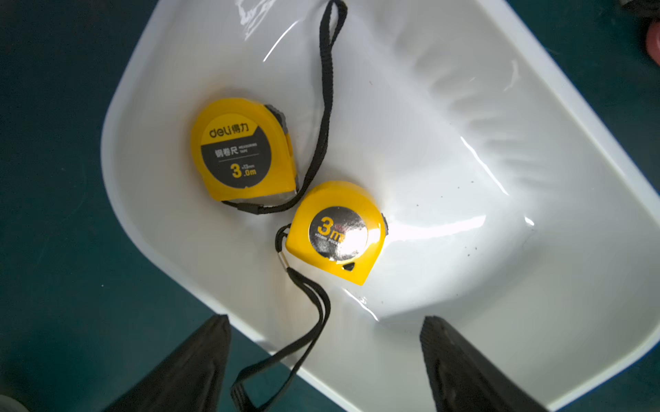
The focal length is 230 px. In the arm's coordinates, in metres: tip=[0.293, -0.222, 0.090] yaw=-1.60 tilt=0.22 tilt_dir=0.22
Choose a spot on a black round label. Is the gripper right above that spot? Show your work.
Black round label: pixel (338, 228)
Going straight down, the gripper lands at: (331, 263)
Gap right in the picture ≈ 0.004 m
Gap up in the picture ≈ 0.022 m
Picture right, in the arm's axes = (cos(yaw), sin(yaw)) = (cos(-1.60), sin(-1.60)) = (-0.029, -1.000)
Picture up, in the arm's axes = (-sin(yaw), cos(yaw)) = (1.000, -0.029)
Move = gap right * picture right + gap up * picture up = 0.004 * (-0.029, -1.000) + 0.022 * (1.000, -0.029) = (0.022, -0.005) m
New position = tip + move = (0.293, -0.222) + (0.022, -0.005) = (0.315, -0.227) m
Length of the move = sqrt(0.022^2 + (-0.005)^2) = 0.023 m
Lined up (within 0.02 m)? 0.023 >= 0.02, so no
